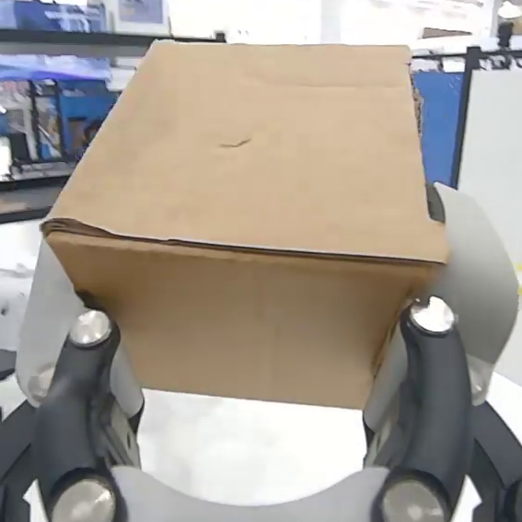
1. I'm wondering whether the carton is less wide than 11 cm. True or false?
true
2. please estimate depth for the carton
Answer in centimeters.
8.7 cm
